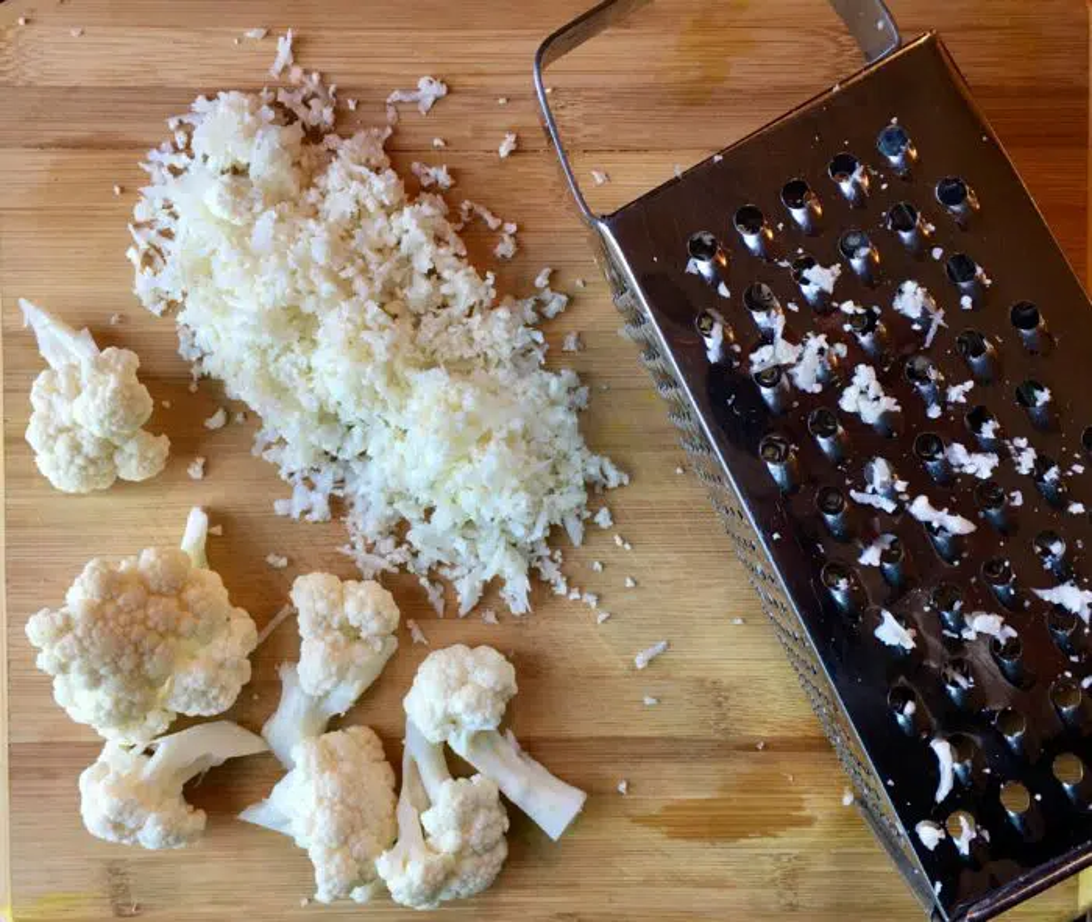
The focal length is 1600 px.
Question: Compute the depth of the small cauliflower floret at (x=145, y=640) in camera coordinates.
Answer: 42.7 cm

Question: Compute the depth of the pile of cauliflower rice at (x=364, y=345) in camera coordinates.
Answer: 42.9 cm

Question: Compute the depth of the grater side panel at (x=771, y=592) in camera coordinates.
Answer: 40.8 cm

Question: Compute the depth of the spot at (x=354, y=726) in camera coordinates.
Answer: 45.1 cm

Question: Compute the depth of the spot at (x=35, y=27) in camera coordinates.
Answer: 44.5 cm

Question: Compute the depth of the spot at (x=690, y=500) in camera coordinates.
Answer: 45.2 cm

